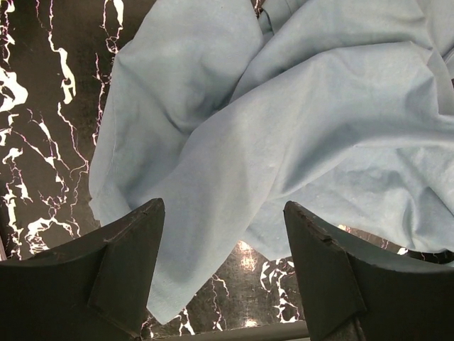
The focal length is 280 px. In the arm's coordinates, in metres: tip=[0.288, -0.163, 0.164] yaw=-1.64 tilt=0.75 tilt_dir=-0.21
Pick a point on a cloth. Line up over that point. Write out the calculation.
Cloth: pixel (316, 104)
Where the gripper would land: (214, 188)
Error right in the picture ≈ 0.108 m
Error up in the picture ≈ 0.073 m
Picture right, in the arm's axes = (cos(yaw), sin(yaw)) = (cos(-1.64), sin(-1.64)) = (-0.069, -0.998)
Picture up, in the arm's axes = (-sin(yaw), cos(yaw)) = (0.998, -0.069)
Move = error right * picture right + error up * picture up = 0.108 * (-0.069, -0.998) + 0.073 * (0.998, -0.069) = (0.065, -0.113) m
New position = tip + move = (0.288, -0.163) + (0.065, -0.113) = (0.353, -0.276) m
Distance to move = sqrt(0.065^2 + (-0.113)^2) = 0.130 m
Lined up to begin with (within 0.02 m)? 0.130 >= 0.02, so no
